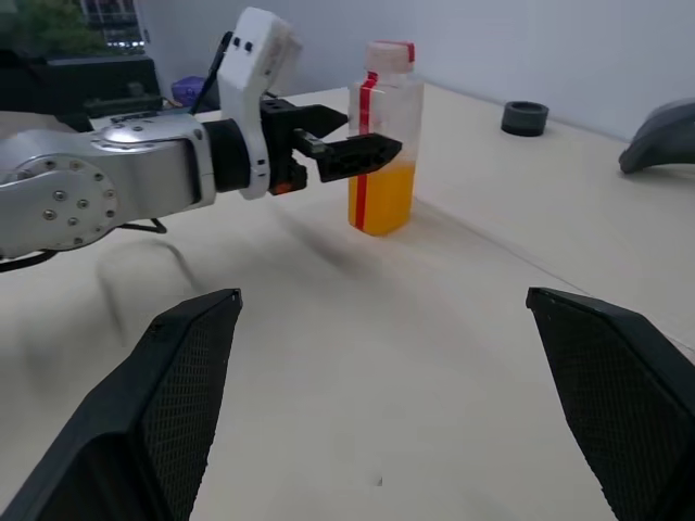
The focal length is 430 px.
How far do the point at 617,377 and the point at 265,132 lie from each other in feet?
0.90

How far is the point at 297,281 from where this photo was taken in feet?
1.11

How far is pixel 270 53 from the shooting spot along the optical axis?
26.4 cm

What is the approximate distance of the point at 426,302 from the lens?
32.1cm

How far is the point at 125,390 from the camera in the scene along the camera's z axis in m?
0.06

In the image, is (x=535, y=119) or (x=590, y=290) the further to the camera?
(x=535, y=119)

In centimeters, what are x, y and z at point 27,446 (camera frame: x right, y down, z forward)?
(-16.3, 9.6, 22.0)

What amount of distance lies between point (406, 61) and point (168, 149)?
0.19 meters

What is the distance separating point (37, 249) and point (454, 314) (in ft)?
0.88

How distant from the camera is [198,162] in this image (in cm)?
27.6

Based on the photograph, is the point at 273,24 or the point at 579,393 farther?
the point at 273,24

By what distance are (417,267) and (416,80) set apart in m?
0.15

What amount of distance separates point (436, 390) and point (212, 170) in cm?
20.0

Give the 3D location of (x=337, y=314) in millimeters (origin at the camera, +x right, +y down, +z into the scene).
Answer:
(-3, 38, 308)

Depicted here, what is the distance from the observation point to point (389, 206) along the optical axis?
1.275ft

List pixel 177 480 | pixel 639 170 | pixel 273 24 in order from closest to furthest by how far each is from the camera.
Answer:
pixel 177 480, pixel 273 24, pixel 639 170

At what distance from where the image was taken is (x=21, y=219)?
22.5 centimetres

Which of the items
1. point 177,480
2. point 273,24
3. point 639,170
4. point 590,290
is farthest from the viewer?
point 639,170

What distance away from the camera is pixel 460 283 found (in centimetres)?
34.1

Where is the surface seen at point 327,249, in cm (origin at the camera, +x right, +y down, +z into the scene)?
(-1.2, -1.1, 38.0)

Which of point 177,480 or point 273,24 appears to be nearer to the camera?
point 177,480

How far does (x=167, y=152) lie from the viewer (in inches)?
10.29
